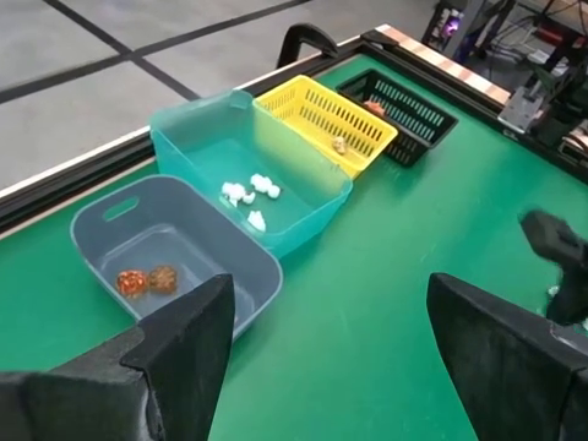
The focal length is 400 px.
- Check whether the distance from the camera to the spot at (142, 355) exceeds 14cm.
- No.
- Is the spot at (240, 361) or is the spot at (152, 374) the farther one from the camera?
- the spot at (240, 361)
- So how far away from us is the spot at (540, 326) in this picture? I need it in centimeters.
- Its depth is about 7.3cm.
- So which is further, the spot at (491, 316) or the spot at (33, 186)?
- The spot at (33, 186) is further.
